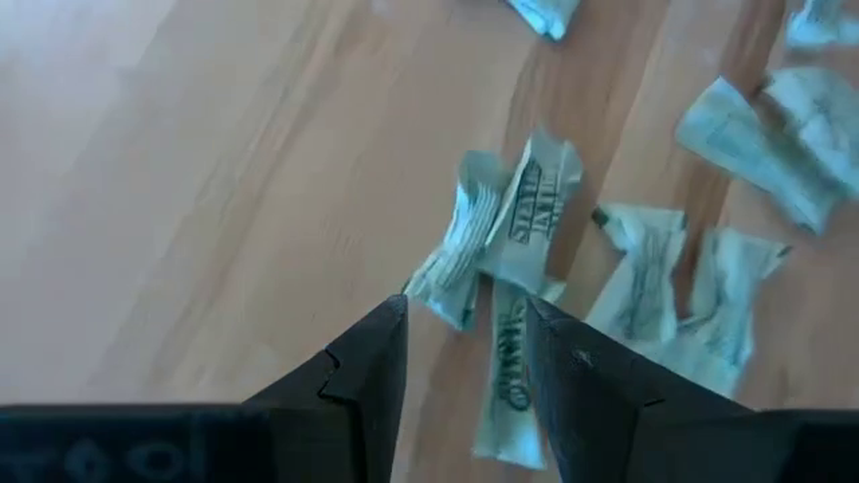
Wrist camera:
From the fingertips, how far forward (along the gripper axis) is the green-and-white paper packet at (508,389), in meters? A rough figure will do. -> Roughly 0.02 m ahead of the tips.
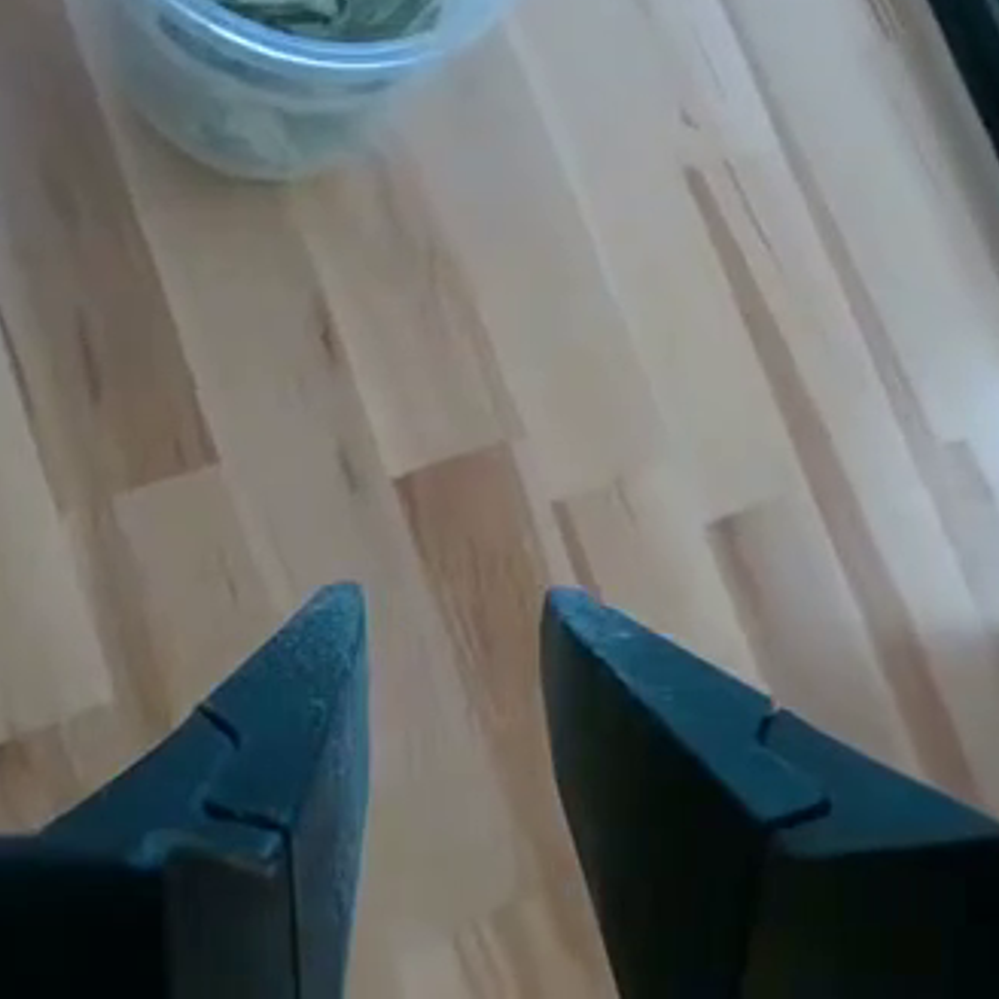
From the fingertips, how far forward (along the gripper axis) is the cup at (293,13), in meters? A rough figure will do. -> Roughly 0.14 m ahead of the tips.
